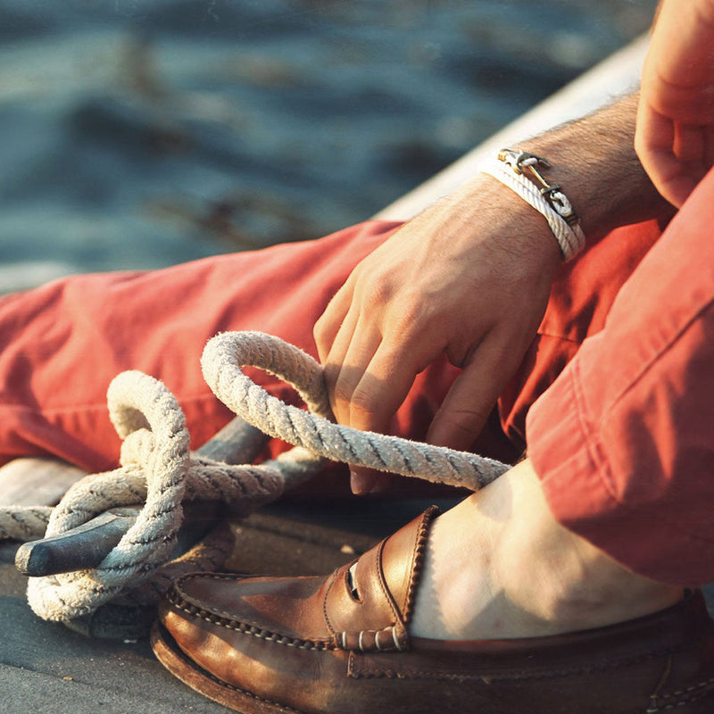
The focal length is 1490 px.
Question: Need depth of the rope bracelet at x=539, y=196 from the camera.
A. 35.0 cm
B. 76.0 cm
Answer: B

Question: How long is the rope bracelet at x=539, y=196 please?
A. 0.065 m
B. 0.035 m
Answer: A

